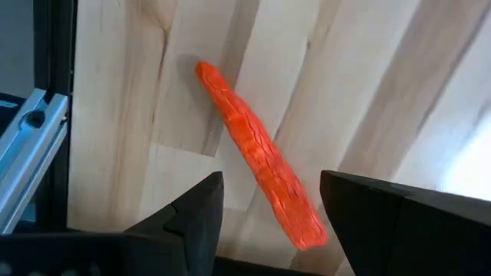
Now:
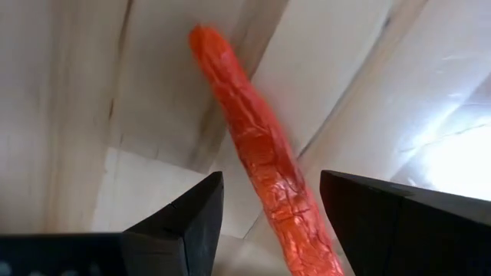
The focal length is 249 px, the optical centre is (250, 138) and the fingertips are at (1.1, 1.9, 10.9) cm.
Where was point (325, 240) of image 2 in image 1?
[301, 196]
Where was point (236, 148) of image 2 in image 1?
[230, 133]
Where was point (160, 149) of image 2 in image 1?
[183, 141]
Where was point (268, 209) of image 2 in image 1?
[256, 174]
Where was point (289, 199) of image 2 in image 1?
[268, 163]
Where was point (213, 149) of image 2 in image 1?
[216, 139]
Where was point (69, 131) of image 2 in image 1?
[128, 134]
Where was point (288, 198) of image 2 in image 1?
[268, 163]
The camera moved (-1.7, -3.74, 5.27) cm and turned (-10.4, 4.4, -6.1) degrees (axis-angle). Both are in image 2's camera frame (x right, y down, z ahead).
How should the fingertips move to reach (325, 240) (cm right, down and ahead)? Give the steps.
In image 1: (301, 196)
Lens distortion: small
With the camera's turn undone = (301, 196) rotated by (10.4, -4.4, 6.1) degrees = (276, 153)
Disparity in y = 153 - 240 = -87 px
Pixels from centre = 153 - 138 = 15 px
Depth = (focal length × move down - pixels from centre × move ahead) / disparity = (249 × (-3.74) - 15 × 5.27) / (-87) = (-931.26 - 79.05) / (-87) = -1010.31 / (-87) = 11.6 cm
Right of the camera = (x - centre x) × depth / focal length = (325 - 250) × 11.6 / 249 = 3.5 cm
Down from the camera = (y - centre y) × depth / focal length = (240 - 138) × 11.6 / 249 = 4.8 cm
Offset = (right, down, depth) - fingertips = (3.5, 4.8, 11.6) - (1.1, 1.9, 10.9) = (2.4, 2.9, 0.7) cm
Between the fingers? no
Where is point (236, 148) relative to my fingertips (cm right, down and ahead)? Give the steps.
In image 1: (230, 133)
Lens distortion: small
With the camera's turn undone = (230, 133) rotated by (10.4, -4.4, 6.1) degrees = (213, 84)
Disparity in y = 84 - 148 = -64 px
Pixels from centre = 84 - 138 = -54 px
Depth = (focal length × move down - pixels from centre × move ahead) / disparity = (249 × (-3.74) - (-54) × 5.27) / (-64) = (-931.26 - (-284.58)) / (-64) = -646.68 / (-64) = 10.1 cm
Right of the camera = (x - centre x) × depth / focal length = (236 - 250) × 10.1 / 249 = -0.6 cm
Down from the camera = (y - centre y) × depth / focal length = (148 - 138) × 10.1 / 249 = 0.4 cm
Offset = (right, down, depth) - fingertips = (-0.6, 0.4, 10.1) - (1.1, 1.9, 10.9) = (-1.7, -1.5, -0.8) cm
Between the fingers? maybe
